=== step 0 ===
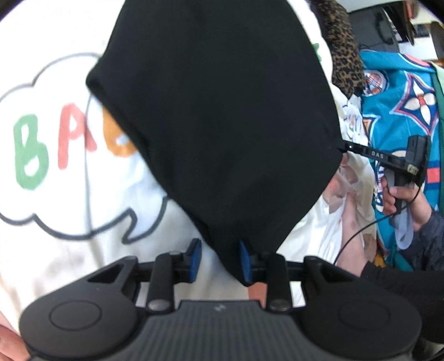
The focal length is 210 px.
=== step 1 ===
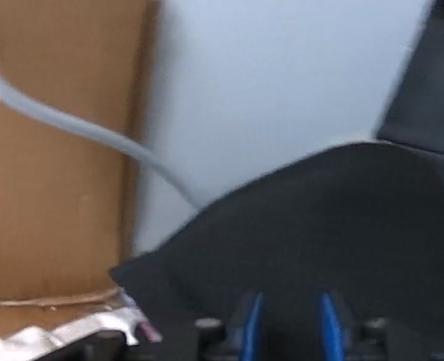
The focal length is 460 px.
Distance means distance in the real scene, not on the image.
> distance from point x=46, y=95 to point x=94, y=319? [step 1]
The distance is about 122 mm.
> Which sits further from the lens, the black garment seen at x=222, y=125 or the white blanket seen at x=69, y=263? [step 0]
That would be the black garment.
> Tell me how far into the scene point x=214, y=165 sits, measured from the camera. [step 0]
154 mm.
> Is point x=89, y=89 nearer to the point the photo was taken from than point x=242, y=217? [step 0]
Yes
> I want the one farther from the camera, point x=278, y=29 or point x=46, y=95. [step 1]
Point x=278, y=29.
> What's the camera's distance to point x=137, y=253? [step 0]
123 mm or so.
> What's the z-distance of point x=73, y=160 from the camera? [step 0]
That's 99 mm.
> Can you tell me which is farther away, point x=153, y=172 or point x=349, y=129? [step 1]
Probably point x=349, y=129.
